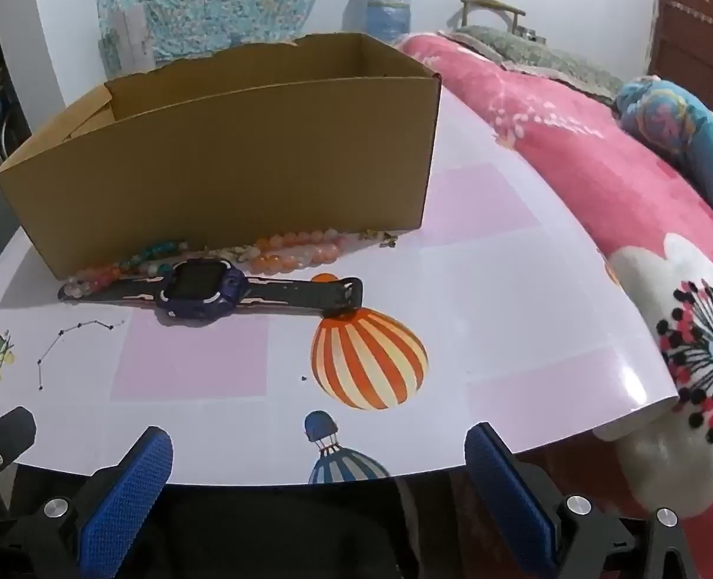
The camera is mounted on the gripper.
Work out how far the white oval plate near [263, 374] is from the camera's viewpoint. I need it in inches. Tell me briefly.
I can't answer that: there isn't a white oval plate in the photo.
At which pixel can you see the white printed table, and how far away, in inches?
[488, 309], 7.9 inches
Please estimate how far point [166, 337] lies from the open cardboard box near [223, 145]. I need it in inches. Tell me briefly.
That's roughly 4.4 inches.
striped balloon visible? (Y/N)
Y
